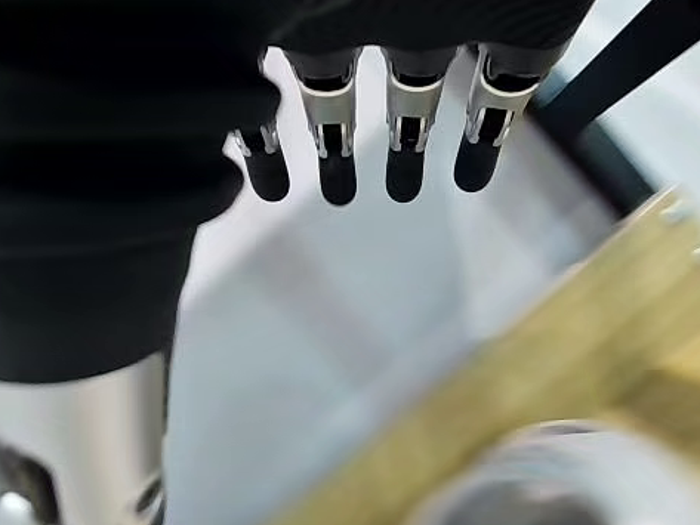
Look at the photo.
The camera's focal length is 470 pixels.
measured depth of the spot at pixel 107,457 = 7 cm
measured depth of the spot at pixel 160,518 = 8 cm
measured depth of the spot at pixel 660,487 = 13 cm
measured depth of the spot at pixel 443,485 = 22 cm
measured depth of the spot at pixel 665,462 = 16 cm
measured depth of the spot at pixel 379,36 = 8 cm
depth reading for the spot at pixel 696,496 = 15 cm
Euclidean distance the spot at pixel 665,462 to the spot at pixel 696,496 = 2 cm
